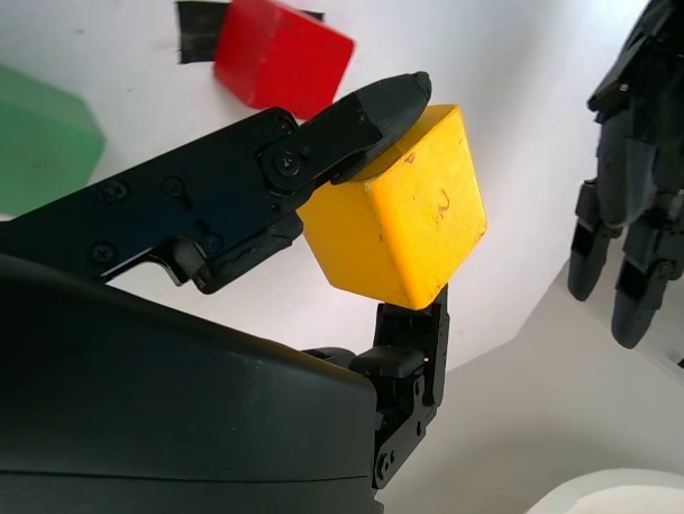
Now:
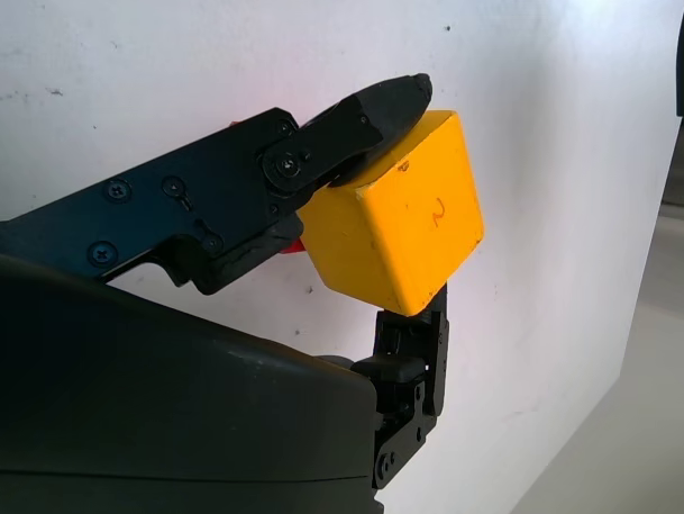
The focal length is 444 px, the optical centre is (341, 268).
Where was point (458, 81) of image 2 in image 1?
[451, 23]
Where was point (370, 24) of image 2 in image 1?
out of view
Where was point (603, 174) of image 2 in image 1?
[559, 159]
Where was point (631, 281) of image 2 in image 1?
[553, 264]
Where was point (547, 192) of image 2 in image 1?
[501, 154]
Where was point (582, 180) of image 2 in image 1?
[537, 156]
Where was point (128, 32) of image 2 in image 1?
out of view
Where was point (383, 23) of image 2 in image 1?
out of view
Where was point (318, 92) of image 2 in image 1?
out of view
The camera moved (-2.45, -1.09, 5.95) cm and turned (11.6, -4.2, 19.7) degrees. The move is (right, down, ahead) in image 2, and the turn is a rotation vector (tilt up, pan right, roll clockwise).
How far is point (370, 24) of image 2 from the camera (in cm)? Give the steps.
Same point in image 1: out of view, so can't triangulate
Depth by eye ≈ 21.7 cm
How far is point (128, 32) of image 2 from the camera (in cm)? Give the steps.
Same point in image 1: out of view, so can't triangulate
Depth by eye ≈ 15.3 cm
